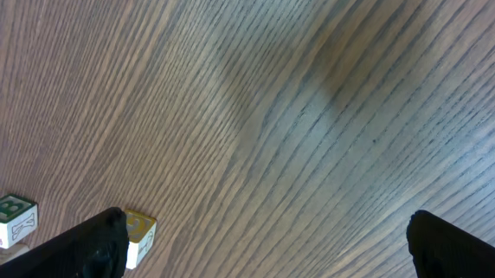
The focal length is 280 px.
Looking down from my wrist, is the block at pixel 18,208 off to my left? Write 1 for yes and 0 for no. 1
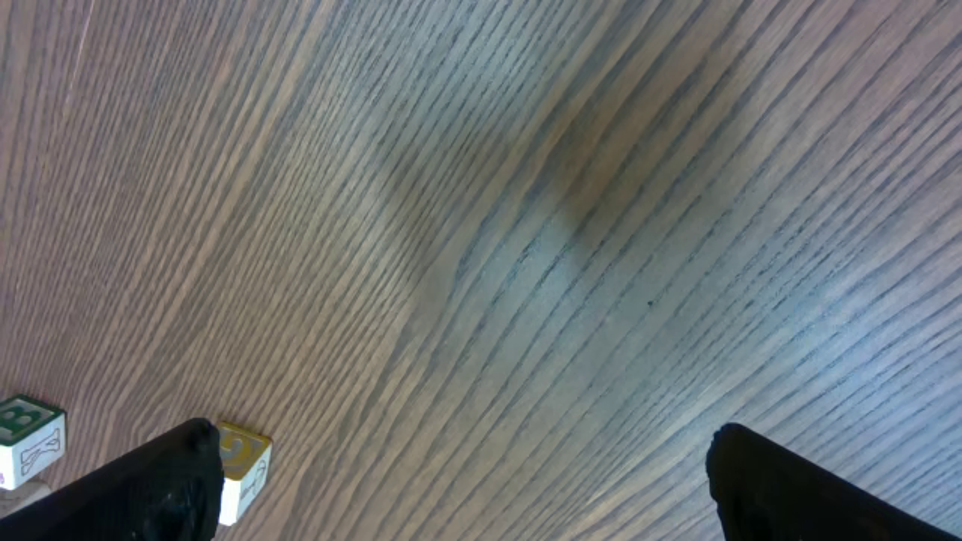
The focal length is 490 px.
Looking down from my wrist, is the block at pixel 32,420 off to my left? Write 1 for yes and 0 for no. 1
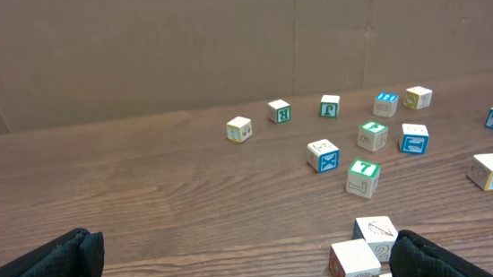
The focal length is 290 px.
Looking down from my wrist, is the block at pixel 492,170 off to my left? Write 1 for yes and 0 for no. 0
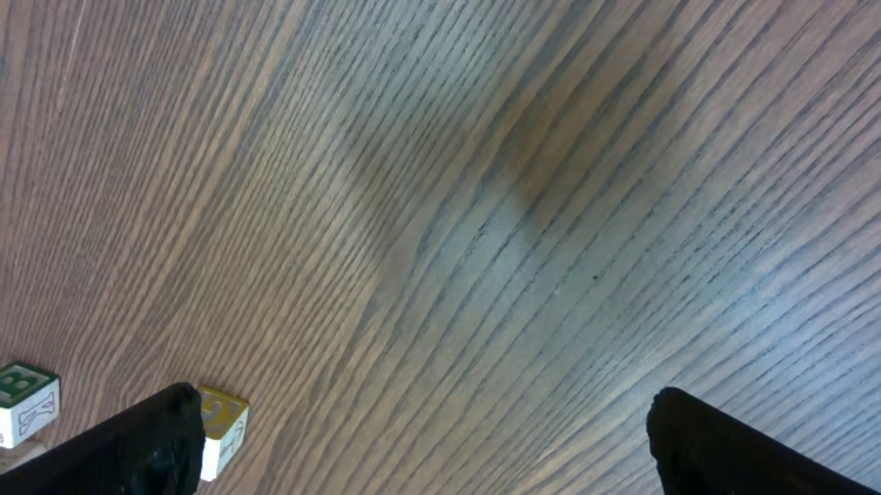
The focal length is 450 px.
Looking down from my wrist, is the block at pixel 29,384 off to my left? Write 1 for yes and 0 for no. 1
